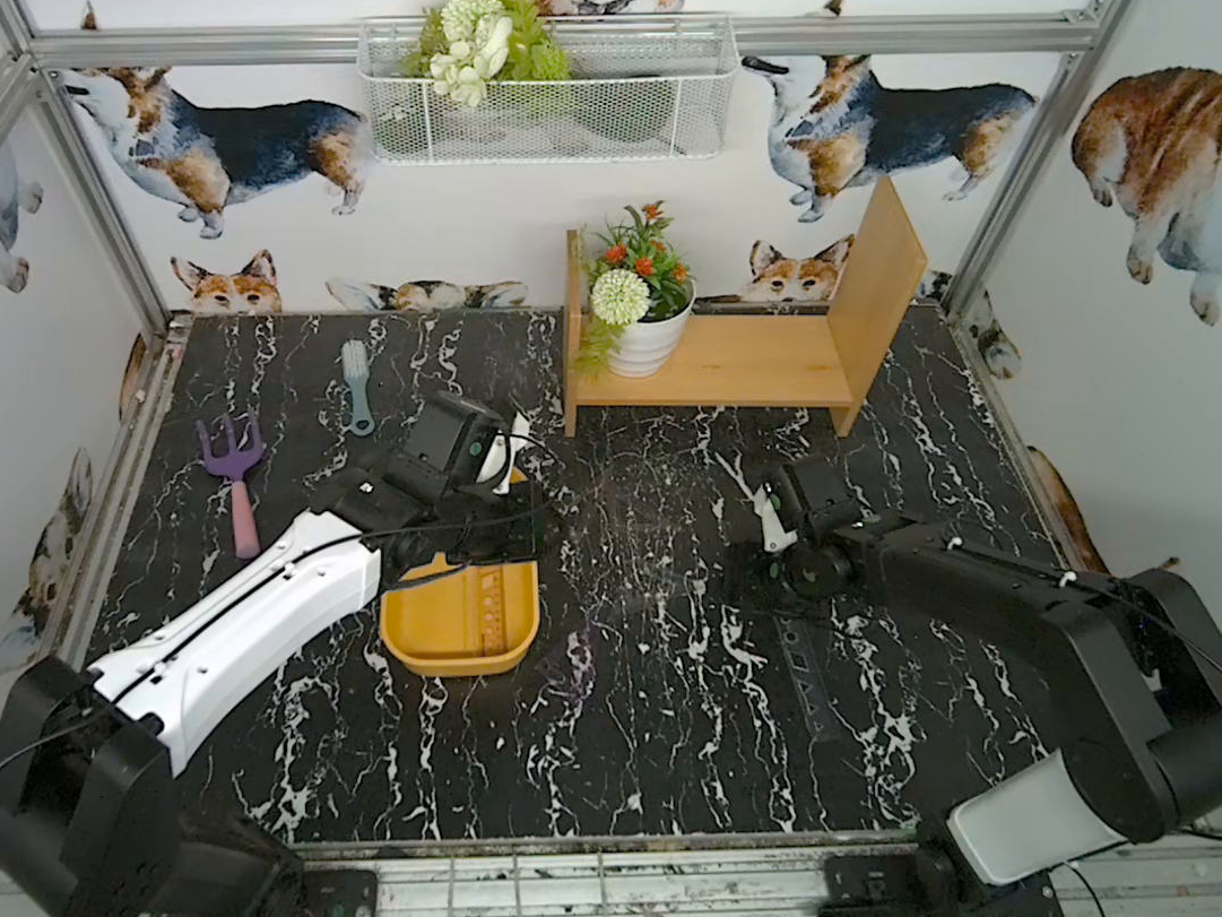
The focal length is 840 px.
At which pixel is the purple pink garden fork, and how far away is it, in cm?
(235, 457), 108.1 cm
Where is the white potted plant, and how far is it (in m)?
(648, 344), 0.988 m
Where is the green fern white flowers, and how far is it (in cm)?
(482, 36), 80.2 cm
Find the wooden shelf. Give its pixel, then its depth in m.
(725, 360), 1.079 m
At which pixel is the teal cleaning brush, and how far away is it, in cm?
(355, 356), 117.9 cm
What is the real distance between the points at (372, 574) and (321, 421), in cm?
58.3
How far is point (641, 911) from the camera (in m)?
0.765
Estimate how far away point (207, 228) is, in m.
1.158
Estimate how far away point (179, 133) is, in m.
1.041
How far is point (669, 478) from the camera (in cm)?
105.6
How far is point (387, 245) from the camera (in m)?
1.188
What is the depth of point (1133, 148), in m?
0.936
